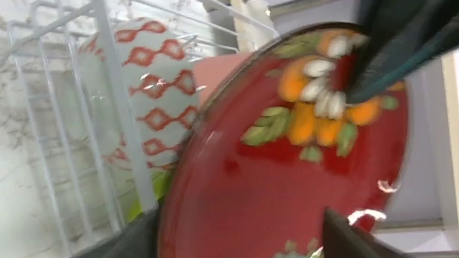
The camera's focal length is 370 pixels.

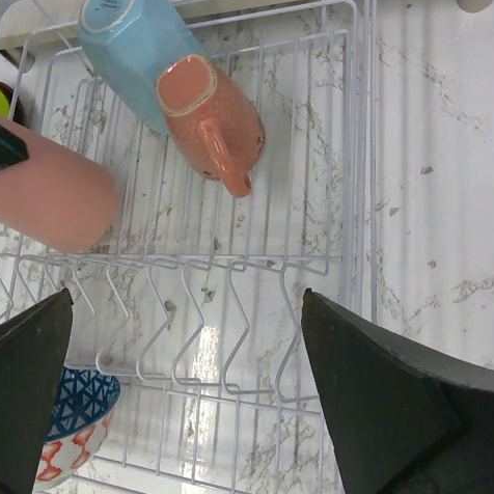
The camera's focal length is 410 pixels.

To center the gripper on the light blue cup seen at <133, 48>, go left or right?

left

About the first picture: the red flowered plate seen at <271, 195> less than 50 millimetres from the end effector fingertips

yep

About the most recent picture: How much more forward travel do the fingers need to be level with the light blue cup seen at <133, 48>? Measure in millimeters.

205

